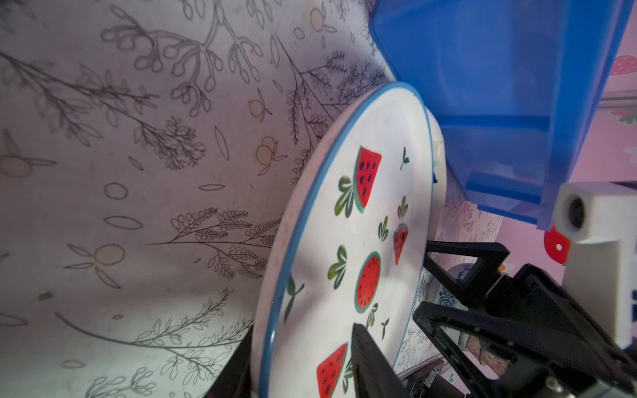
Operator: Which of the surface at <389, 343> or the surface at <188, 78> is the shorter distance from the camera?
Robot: It looks like the surface at <188, 78> is nearer.
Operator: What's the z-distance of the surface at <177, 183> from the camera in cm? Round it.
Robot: Approximately 9 centimetres.
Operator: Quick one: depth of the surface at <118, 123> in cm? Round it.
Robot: 8 centimetres or so.
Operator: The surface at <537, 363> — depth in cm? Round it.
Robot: Depth: 12 centimetres.
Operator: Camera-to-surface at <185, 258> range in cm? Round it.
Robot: About 10 centimetres.
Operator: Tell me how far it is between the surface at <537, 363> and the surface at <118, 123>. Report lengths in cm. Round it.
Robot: The distance is about 22 centimetres.
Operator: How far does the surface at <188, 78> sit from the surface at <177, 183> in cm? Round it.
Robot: Straight line: 4 centimetres.
